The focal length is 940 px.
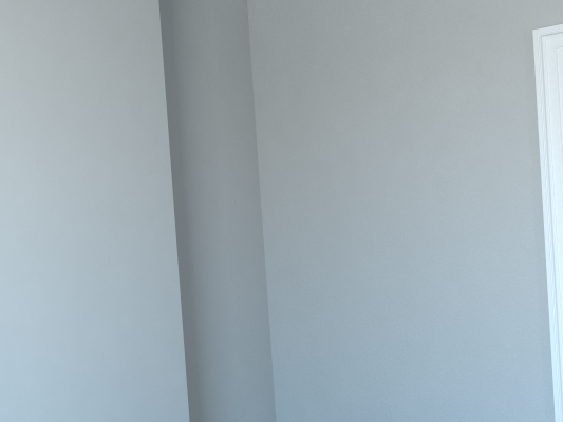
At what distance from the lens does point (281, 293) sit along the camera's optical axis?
15.7ft

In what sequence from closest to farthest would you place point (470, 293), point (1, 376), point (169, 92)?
point (1, 376)
point (470, 293)
point (169, 92)

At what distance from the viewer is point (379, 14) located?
4.38 meters

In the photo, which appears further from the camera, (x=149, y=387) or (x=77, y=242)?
(x=149, y=387)

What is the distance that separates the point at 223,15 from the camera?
4.72 m

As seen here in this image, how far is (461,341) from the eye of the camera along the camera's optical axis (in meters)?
4.15

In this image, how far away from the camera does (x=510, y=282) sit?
4.00m

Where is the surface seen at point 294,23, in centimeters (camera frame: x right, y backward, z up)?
(6, -469, 92)

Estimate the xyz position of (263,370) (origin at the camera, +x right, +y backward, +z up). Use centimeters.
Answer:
(-9, -477, -82)

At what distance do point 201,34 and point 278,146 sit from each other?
0.67 meters

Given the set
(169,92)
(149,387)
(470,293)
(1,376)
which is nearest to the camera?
(1,376)

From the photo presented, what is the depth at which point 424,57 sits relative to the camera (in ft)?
13.9

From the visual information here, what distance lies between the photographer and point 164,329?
3860 mm

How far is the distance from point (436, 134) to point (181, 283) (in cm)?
135

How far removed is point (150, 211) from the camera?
152 inches

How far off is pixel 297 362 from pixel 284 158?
3.39ft

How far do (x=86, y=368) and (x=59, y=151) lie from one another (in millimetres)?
827

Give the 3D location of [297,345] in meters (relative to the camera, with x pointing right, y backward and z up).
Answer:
(0.08, -4.72, -0.68)

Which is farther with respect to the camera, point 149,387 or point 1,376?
point 149,387

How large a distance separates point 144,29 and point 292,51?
1.01 meters

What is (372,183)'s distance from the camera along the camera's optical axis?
4.43m

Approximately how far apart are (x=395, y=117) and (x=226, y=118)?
87 centimetres

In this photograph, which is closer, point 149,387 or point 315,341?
point 149,387
